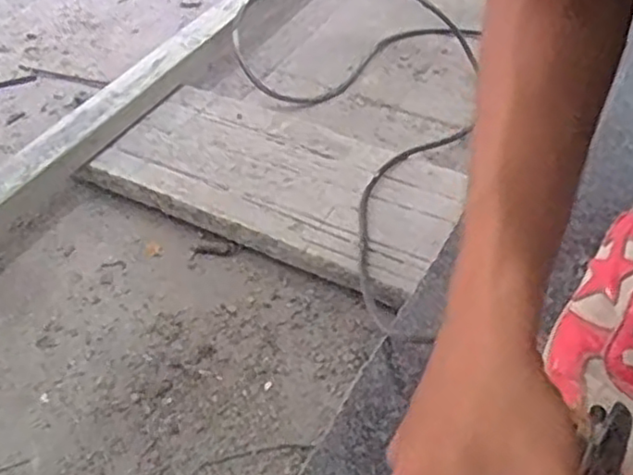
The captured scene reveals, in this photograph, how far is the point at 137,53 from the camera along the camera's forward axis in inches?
31.35

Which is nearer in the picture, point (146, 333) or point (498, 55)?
point (498, 55)

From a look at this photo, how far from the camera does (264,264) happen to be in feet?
1.854

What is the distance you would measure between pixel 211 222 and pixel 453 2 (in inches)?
19.30

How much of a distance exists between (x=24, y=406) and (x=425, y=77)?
1.744ft

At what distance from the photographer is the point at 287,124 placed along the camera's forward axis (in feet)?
2.142

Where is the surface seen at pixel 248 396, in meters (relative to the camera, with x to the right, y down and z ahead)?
(-0.049, 0.113, 0.481)

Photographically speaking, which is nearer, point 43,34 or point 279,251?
point 279,251

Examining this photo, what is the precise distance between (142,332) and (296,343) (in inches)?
4.70

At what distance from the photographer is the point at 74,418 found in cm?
46.8

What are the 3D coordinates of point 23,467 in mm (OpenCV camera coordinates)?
(-196, 154, 443)

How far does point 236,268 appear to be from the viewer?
1.849 ft

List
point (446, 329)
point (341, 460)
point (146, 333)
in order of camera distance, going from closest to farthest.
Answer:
point (446, 329)
point (341, 460)
point (146, 333)

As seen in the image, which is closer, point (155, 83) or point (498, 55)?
point (498, 55)

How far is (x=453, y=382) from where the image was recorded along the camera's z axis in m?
0.278

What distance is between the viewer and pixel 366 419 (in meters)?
0.415

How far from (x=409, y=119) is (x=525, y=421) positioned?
48.2 cm

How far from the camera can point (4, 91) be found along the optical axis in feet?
2.446

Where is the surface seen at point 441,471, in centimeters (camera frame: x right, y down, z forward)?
(5.0, 9.4, 27.6)

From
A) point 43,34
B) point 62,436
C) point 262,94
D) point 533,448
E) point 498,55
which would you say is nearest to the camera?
point 533,448

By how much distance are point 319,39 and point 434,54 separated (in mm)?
140

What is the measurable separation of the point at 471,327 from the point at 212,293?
30.5 centimetres

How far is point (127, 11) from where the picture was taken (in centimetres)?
87.8
